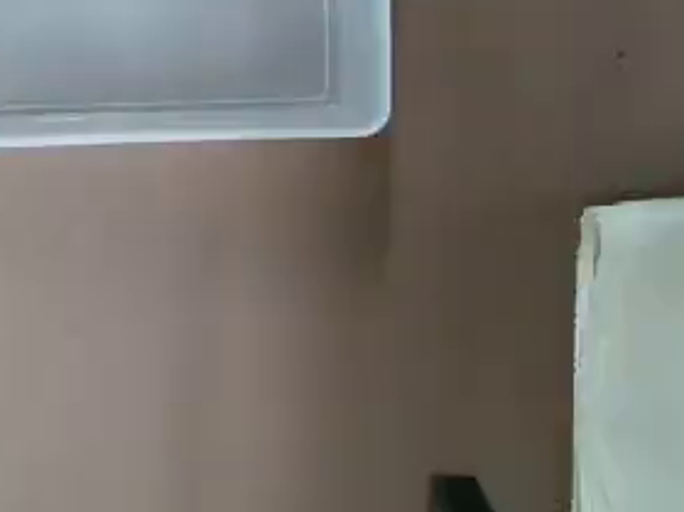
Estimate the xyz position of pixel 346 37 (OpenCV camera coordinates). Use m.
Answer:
(0.002, -0.125, 0.545)

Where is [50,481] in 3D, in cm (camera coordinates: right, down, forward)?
(-18.4, 14.3, 59.2)

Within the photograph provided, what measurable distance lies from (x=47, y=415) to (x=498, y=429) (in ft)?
0.94

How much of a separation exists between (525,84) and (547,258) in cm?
10.9

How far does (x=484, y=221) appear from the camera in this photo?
0.61 meters

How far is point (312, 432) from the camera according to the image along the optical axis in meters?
0.61

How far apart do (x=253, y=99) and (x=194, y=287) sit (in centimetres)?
12.1

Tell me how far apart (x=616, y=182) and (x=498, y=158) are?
7.6 cm

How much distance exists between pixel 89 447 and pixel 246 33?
27.6cm

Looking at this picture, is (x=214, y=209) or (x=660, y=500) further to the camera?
(x=660, y=500)

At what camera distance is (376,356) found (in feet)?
2.01

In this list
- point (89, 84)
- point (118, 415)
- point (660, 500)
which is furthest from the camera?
point (660, 500)

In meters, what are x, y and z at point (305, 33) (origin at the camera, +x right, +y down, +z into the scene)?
(-0.023, -0.135, 0.569)

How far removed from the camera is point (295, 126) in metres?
0.50

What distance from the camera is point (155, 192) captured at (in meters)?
0.57

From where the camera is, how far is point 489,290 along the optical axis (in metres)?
0.62

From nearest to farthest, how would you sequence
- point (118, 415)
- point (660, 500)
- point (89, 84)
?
point (89, 84), point (118, 415), point (660, 500)

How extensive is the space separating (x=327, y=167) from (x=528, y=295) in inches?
5.94

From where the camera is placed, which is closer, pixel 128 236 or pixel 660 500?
pixel 128 236

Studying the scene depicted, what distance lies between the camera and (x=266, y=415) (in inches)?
23.90

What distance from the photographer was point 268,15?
56.4 centimetres

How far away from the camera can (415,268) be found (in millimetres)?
606

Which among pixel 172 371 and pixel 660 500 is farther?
pixel 660 500
